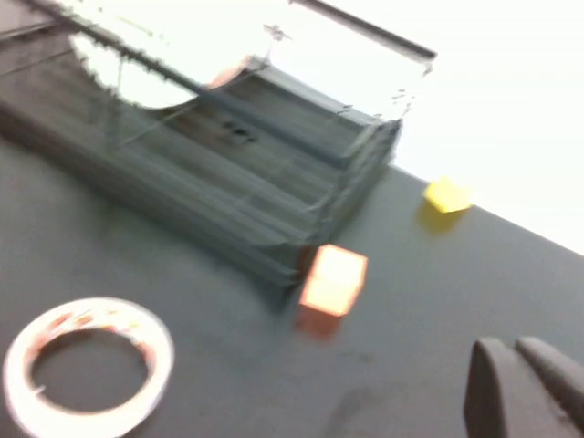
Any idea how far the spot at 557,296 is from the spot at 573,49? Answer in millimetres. 255 mm
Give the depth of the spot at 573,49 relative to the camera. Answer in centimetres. 57.5 cm
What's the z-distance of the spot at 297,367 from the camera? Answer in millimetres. 409 mm
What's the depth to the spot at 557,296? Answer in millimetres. 575 mm
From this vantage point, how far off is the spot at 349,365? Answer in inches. 16.7 in
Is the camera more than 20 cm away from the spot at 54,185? yes
